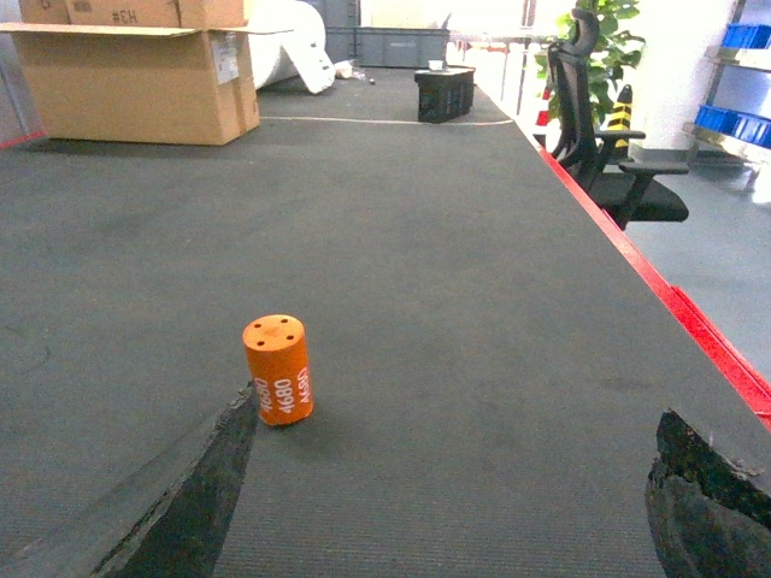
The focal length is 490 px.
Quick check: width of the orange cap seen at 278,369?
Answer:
Around 0.043 metres.
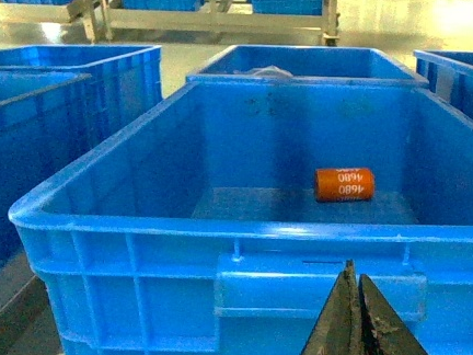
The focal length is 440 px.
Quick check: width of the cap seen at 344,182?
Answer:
Around 0.045 metres.
